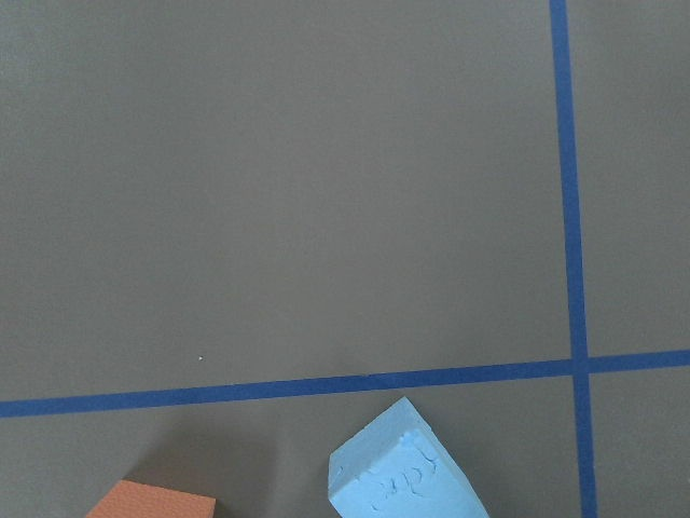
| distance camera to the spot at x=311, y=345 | 0.306 meters |
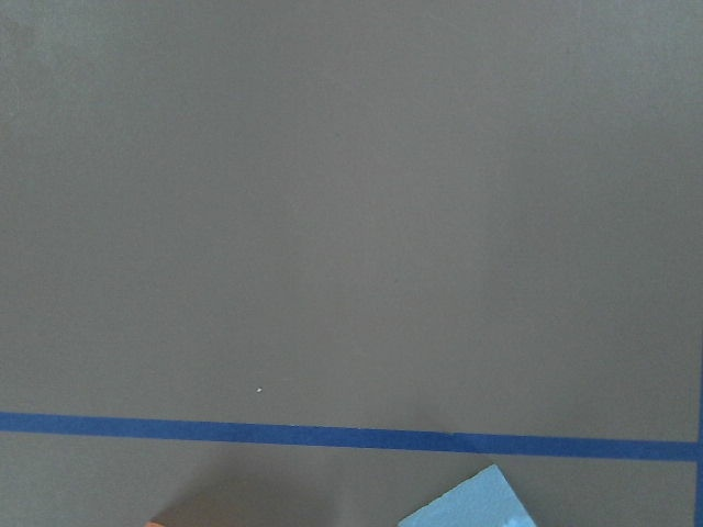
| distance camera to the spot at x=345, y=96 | 0.262 meters |
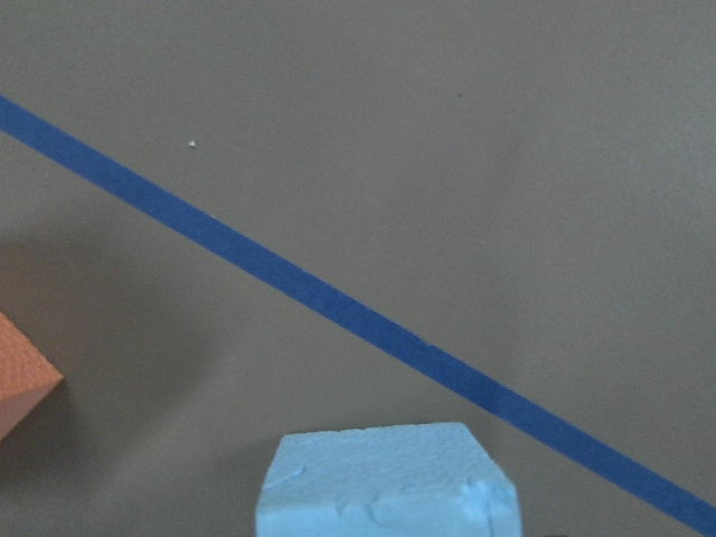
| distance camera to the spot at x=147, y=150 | 0.171 meters |
